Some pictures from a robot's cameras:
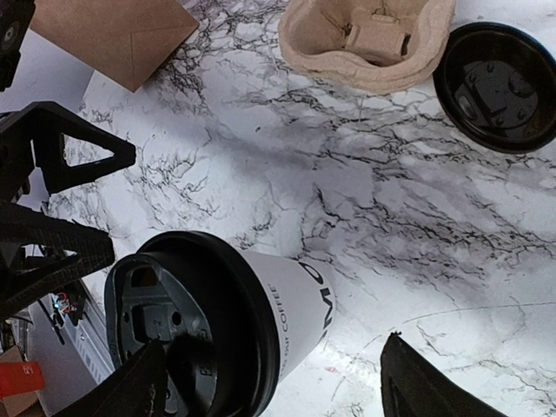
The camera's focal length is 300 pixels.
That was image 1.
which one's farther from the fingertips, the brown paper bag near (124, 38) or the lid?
brown paper bag
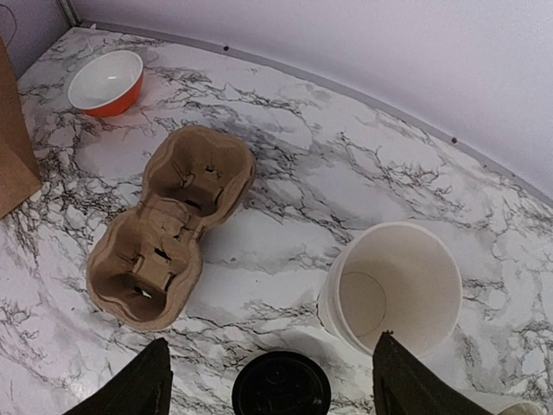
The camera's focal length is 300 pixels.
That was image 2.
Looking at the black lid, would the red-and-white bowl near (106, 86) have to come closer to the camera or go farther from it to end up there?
closer
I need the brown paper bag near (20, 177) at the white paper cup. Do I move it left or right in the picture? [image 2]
right
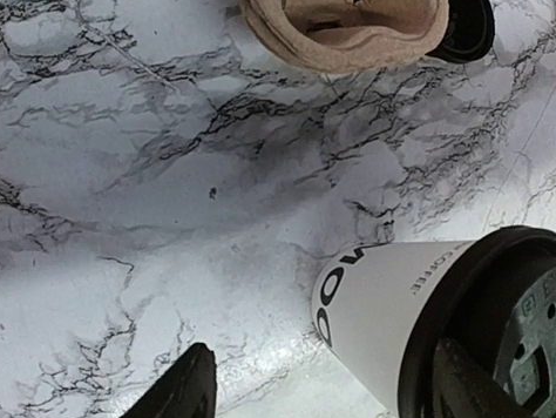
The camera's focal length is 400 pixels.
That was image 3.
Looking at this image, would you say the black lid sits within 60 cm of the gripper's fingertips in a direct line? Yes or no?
Yes
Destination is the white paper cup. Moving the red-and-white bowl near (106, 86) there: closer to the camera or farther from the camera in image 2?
closer
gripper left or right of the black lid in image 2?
left
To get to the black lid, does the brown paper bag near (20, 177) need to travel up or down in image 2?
down
